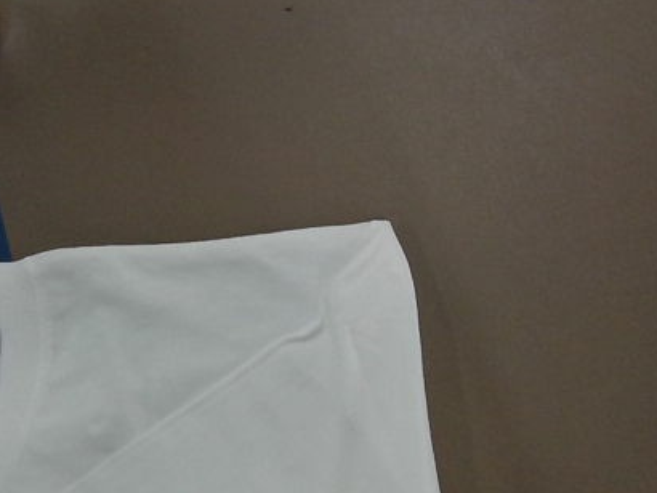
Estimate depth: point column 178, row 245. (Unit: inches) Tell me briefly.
Roughly 14.4 inches.

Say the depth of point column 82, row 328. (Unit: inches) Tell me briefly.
Somewhere near 14.3 inches.

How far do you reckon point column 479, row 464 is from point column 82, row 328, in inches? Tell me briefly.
Roughly 7.9 inches in a straight line.

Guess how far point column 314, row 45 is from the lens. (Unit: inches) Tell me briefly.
That's 15.0 inches.

